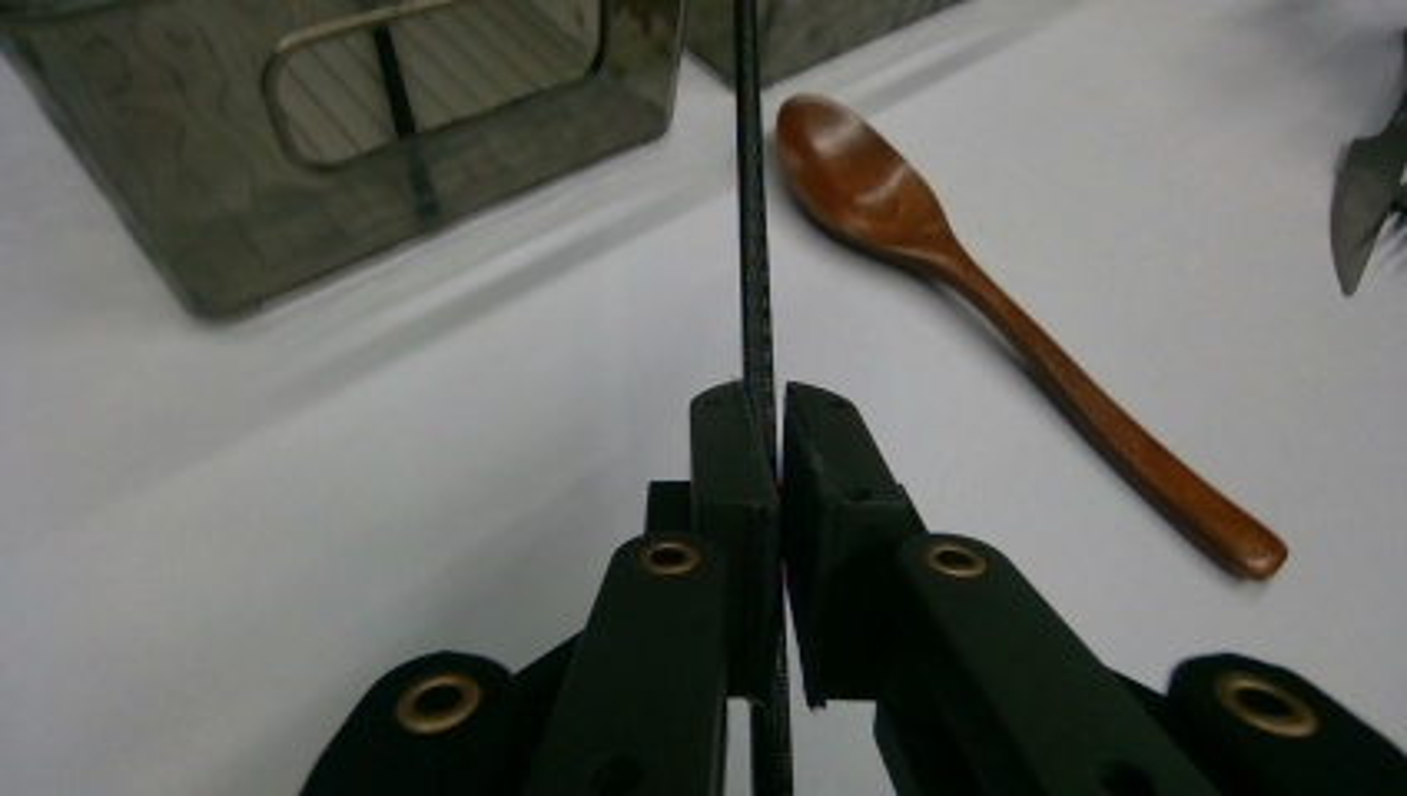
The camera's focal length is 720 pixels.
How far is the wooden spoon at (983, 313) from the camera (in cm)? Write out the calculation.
True size ~ 18.4 cm
Endpoints: (779, 109), (1249, 578)
Size in the image = sqrt((1249 - 779)**2 + (578 - 109)**2) = 664 px
Depth = focal length * true size / size in the image = 720 * 18.4 / 664 = 20.0 cm
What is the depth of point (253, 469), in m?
0.162
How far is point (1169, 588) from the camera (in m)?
0.177
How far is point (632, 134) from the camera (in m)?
0.228
